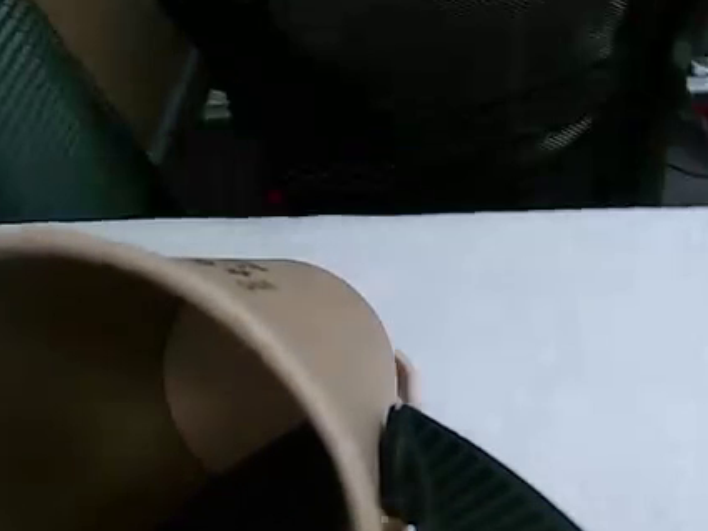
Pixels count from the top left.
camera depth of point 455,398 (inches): 16.6
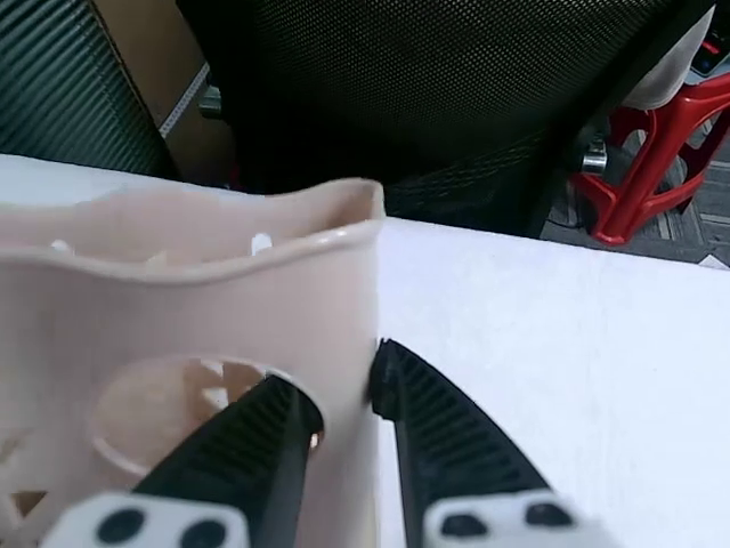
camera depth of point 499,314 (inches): 13.7
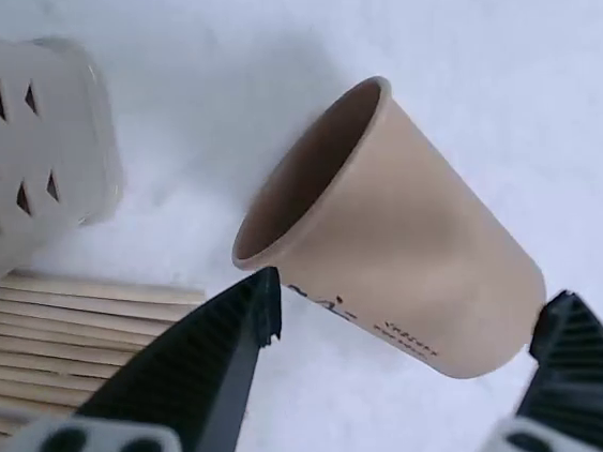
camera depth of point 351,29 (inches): 7.2
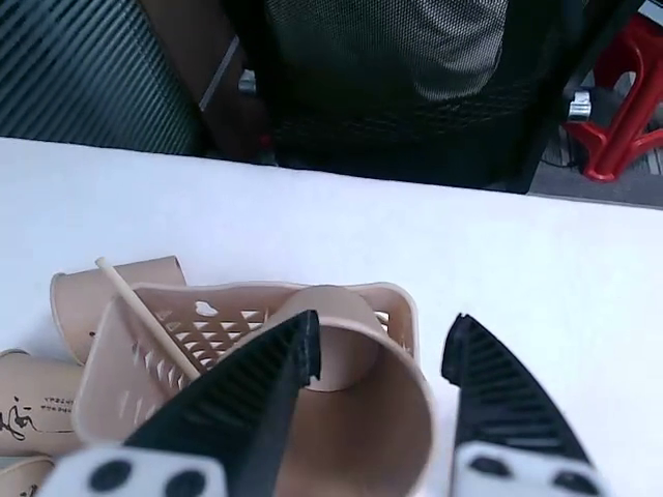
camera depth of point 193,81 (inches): 46.7
